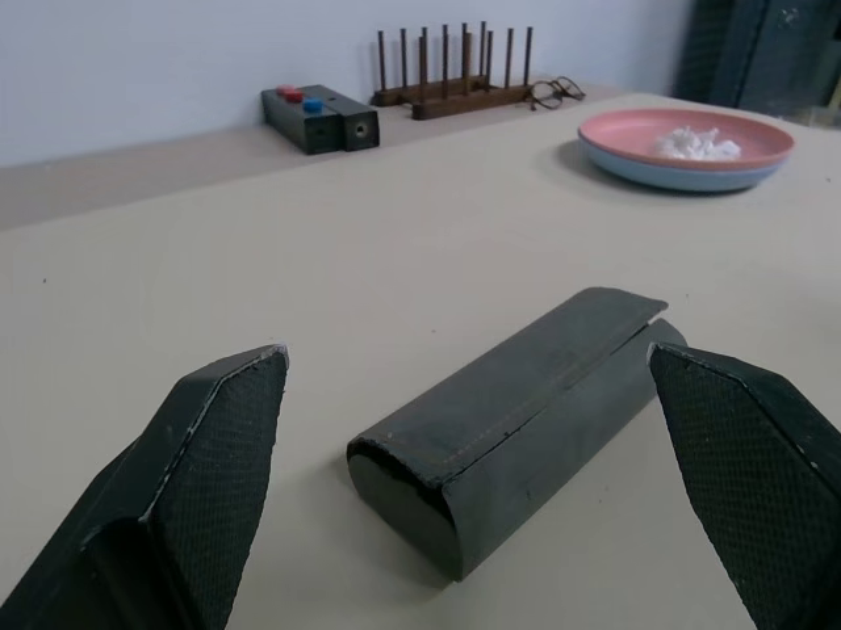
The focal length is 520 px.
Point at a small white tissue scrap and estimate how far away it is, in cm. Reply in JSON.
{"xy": [685, 143], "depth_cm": 47.7}
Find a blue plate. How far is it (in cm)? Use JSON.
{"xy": [670, 177], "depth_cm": 44.9}
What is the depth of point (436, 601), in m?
0.165
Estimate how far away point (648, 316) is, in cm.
24.0
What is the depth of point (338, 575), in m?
0.172
